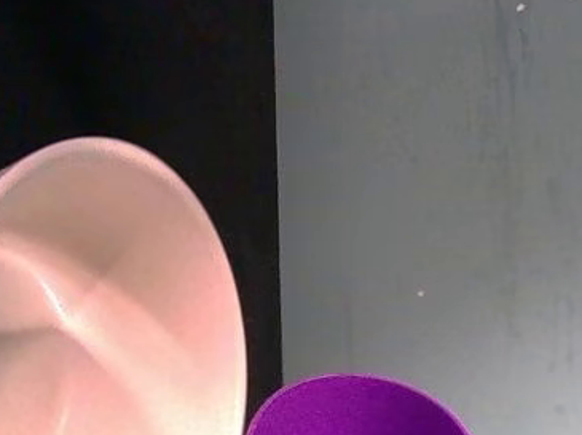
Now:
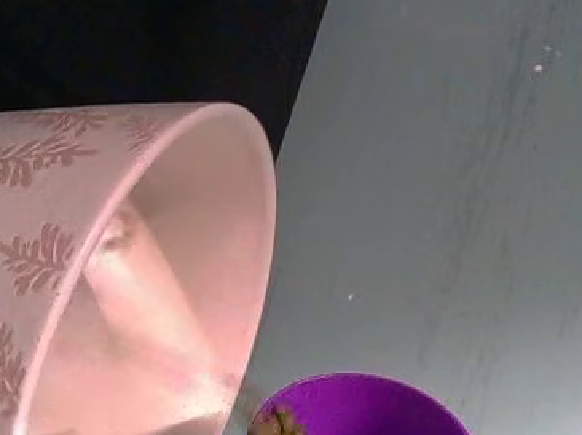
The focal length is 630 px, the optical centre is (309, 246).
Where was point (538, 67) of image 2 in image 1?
[520, 7]
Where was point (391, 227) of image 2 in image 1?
[435, 212]
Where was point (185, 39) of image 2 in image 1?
[119, 109]
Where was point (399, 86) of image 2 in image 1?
[394, 79]
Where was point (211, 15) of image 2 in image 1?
[139, 81]
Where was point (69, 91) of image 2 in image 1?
hidden
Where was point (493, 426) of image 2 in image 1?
out of view
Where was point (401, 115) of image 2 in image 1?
[405, 105]
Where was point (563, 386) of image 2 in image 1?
out of view
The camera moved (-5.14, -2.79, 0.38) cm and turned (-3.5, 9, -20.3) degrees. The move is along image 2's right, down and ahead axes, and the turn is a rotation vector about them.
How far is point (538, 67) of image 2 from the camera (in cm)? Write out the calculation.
In image 1: (520, 7)
Lens distortion: small
Without the rotation = (520, 7) rotated by (3.5, -9, 20.3) degrees = (493, 45)
Parallax in x = 493 - 538 = -45 px
Pixels from centre = 493 - 309 = 184 px
Depth = (focal length * move right - pixels from centre * move ahead) / parallax = (630 * (-5.14) - 184 * 0.38) / (-45) = (-3238.2 - 69.92) / (-45) = -3308.12 / (-45) = 73.5 cm
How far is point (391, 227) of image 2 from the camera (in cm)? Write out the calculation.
In image 1: (435, 212)
Lens distortion: small
Without the rotation = (435, 212) rotated by (3.5, -9, 20.3) degrees = (347, 203)
Parallax in x = 347 - 391 = -44 px
Pixels from centre = 347 - 309 = 38 px
Depth = (focal length * move right - pixels from centre * move ahead) / parallax = (630 * (-5.14) - 38 * 0.38) / (-44) = (-3238.2 - 14.44) / (-44) = -3252.64 / (-44) = 73.9 cm
